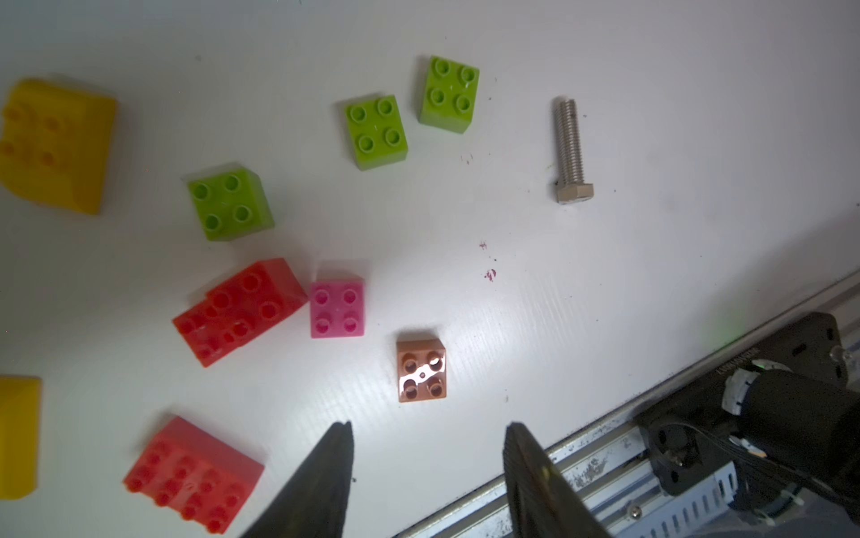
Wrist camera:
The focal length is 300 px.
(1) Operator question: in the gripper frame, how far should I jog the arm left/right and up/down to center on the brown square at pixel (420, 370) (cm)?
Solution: It's 0.6 cm to the left and 5.3 cm down in the gripper's frame.
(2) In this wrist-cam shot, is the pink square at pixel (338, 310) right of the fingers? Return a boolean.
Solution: false
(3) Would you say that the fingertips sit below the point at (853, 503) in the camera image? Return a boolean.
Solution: False.
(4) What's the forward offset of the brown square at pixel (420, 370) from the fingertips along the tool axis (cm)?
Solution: Around 8.2 cm to go.
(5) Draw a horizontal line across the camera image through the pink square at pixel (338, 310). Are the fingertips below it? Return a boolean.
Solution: True.
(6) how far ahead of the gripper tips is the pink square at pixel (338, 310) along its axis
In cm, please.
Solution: The pink square at pixel (338, 310): 8.9 cm.
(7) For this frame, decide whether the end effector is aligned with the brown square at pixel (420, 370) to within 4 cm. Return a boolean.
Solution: false
